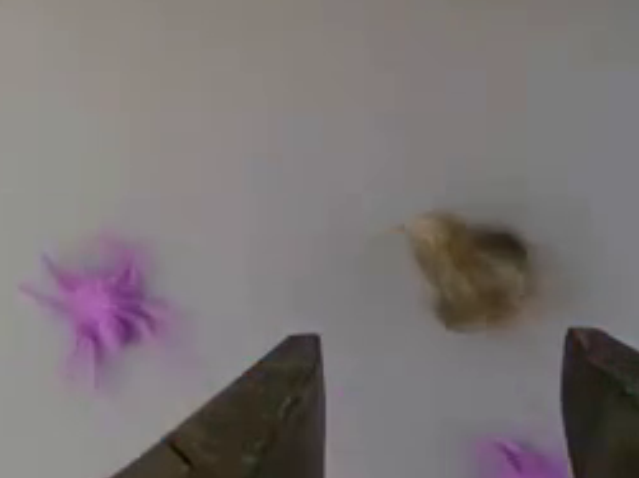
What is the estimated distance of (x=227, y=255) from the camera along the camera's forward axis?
0.17 meters

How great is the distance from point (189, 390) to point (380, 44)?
0.08 m

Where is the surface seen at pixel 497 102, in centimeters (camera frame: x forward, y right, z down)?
(15.7, 3.4, -2.6)

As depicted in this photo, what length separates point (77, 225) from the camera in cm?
18.2

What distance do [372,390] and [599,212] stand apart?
0.06 meters

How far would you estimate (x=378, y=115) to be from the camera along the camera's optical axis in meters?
0.16

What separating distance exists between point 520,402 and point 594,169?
0.155ft

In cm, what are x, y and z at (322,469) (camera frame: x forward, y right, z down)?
(9.9, 0.0, 2.8)

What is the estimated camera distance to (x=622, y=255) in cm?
15.3

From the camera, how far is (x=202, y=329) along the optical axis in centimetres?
17.6

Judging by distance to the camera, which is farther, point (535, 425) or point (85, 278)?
point (85, 278)

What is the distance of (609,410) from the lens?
0.285 ft

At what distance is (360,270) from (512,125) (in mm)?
41

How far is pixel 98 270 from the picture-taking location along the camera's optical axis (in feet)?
0.59

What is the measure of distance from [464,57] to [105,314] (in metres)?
0.09

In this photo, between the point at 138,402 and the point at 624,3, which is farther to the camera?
the point at 138,402

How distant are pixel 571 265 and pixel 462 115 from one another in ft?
0.12

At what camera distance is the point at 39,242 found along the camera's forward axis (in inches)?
7.26

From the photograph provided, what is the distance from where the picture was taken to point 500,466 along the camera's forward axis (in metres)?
0.16

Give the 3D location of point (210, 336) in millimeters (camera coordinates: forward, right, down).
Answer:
(176, -23, 21)
